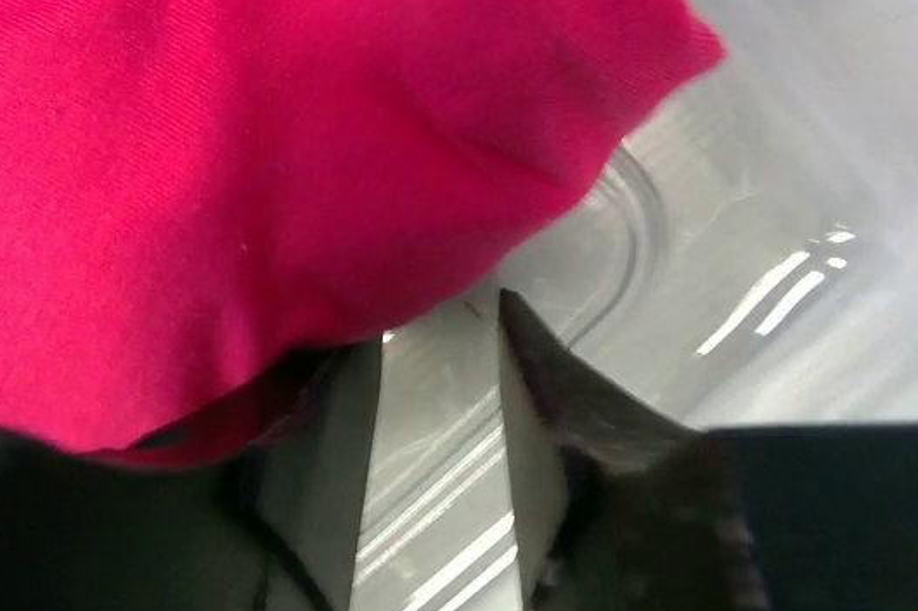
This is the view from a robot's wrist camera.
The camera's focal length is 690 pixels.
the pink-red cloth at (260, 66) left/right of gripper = left
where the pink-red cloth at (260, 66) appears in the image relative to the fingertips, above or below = above
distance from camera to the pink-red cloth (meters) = 0.132
